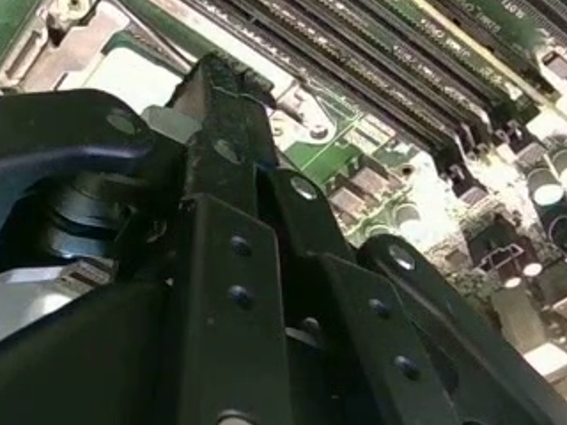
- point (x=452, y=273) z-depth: 10.2 inches
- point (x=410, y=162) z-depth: 8.8 inches
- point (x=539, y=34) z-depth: 7.7 inches
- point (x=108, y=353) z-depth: 2.9 inches
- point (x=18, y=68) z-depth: 7.4 inches
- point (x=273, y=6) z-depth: 7.3 inches
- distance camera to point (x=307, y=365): 3.6 inches
